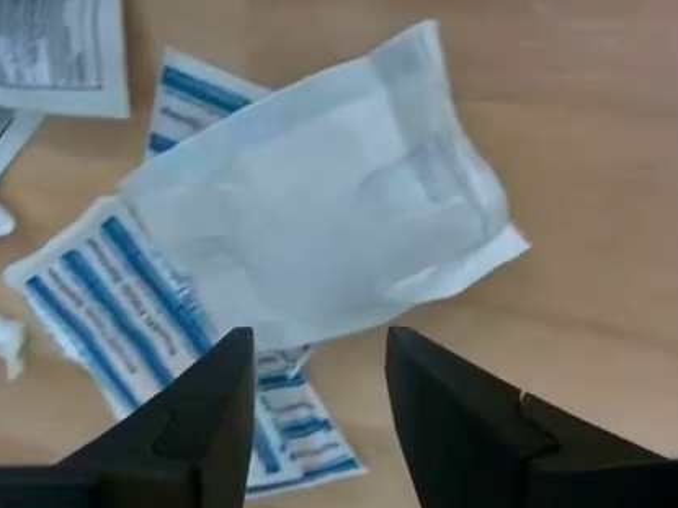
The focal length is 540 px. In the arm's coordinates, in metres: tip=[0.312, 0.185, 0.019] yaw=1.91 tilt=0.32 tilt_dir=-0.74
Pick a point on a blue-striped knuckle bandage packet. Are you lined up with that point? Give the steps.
Blue-striped knuckle bandage packet: at (118, 311)
Spot straight below the gripper: (354, 296)
Gap right in the image ≈ -0.066 m
Gap up in the image ≈ -0.016 m
Image right, in the arm's axes = (cos(yaw), sin(yaw)) = (cos(1.91), sin(1.91)) = (-0.333, 0.943)
Image up, in the arm's axes = (-sin(yaw), cos(yaw)) = (-0.943, -0.333)
Move = gap right × image right + gap up × image up = -0.066 × (-0.333, 0.943) + (-0.016) × (-0.943, -0.333) = (0.037, -0.057) m
Goal = tip + move = (0.312, 0.185) + (0.037, -0.057) = (0.349, 0.128) m
Length of the move = √(0.037² + (-0.057)²) = 0.068 m
Lined up (within 0.02 m)? 0.068 ≥ 0.02, so no
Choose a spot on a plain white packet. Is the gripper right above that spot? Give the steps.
Plain white packet: at (322, 208)
Spot straight below the gripper: (354, 296)
Gap right in the image ≈ -0.008 m
Gap up in the image ≈ 0.022 m
Image right, in the arm's axes = (cos(yaw), sin(yaw)) = (cos(1.91), sin(1.91)) = (-0.333, 0.943)
Image up, in the arm's axes = (-sin(yaw), cos(yaw)) = (-0.943, -0.333)
Move = gap right × image right + gap up × image up = -0.008 × (-0.333, 0.943) + 0.022 × (-0.943, -0.333) = (-0.018, -0.015) m
Goal = tip + move = (0.312, 0.185) + (-0.018, -0.015) = (0.294, 0.170) m
Length of the move = √((-0.018)² + (-0.015)²) = 0.023 m
Lined up (within 0.02 m)? 0.023 ≥ 0.02, so no
